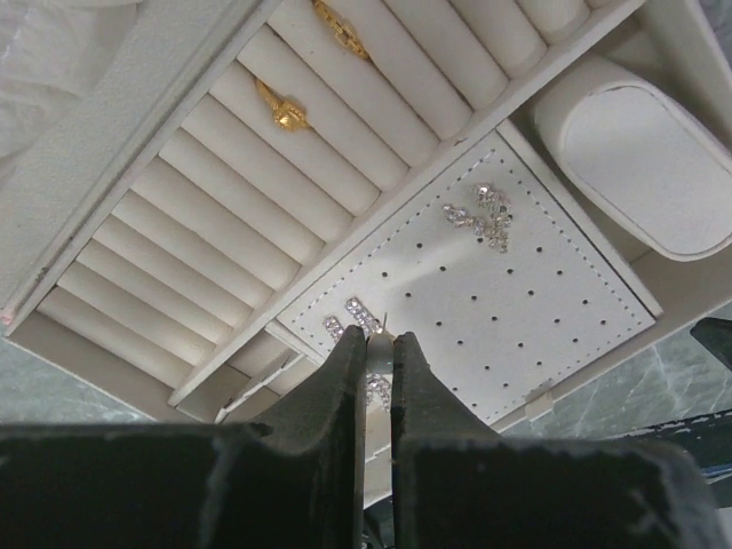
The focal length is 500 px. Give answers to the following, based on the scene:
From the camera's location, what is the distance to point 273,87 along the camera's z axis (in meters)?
0.145

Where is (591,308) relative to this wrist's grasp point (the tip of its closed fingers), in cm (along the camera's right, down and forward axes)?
(7.5, -0.6, 2.2)

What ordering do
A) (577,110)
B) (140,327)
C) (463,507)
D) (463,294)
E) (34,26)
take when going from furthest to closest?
(140,327) > (463,294) > (577,110) > (34,26) > (463,507)

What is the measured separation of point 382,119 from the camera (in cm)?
14.9

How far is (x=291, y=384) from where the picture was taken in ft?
0.685

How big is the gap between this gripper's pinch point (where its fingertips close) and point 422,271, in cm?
3.1

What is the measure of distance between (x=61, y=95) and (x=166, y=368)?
12.4 cm

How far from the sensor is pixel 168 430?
3.5cm

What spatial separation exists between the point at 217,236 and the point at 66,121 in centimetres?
5.3

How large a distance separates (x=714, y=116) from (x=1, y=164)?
7.46 inches

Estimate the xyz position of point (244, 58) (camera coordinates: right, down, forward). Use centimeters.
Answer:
(-3.4, -6.1, 14.2)

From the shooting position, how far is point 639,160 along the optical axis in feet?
0.439

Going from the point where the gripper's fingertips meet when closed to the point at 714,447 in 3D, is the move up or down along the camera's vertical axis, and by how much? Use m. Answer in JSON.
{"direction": "down", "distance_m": 0.106}

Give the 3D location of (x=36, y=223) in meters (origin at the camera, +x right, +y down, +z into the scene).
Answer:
(-0.102, -0.016, 0.161)

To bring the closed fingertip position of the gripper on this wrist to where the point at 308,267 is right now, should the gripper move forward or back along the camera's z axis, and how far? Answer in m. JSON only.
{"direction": "forward", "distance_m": 0.025}

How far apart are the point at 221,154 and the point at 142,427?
0.134 m

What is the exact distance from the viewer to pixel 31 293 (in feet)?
0.592

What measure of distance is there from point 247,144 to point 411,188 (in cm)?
5.2

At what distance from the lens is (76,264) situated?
0.601 ft

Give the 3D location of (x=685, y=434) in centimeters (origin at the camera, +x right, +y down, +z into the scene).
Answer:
(22.3, 11.1, 32.3)

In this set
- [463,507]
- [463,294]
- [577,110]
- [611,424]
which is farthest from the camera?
[611,424]

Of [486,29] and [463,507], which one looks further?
[486,29]

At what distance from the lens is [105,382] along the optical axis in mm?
195

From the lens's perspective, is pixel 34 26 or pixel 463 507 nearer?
pixel 463 507

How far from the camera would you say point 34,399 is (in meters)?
0.330

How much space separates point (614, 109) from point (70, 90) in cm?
13.0

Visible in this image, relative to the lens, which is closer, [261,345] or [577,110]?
[577,110]
